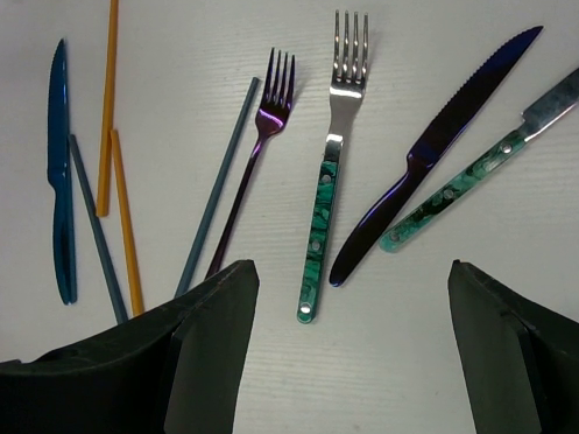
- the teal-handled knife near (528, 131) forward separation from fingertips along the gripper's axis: 144 millimeters
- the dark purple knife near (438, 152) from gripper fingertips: 172 millimeters
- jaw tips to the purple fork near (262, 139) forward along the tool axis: 170 millimeters
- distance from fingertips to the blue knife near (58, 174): 330 millimeters
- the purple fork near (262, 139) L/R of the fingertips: left
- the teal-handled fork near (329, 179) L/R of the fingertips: left
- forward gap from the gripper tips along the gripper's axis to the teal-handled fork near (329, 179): 137 millimeters
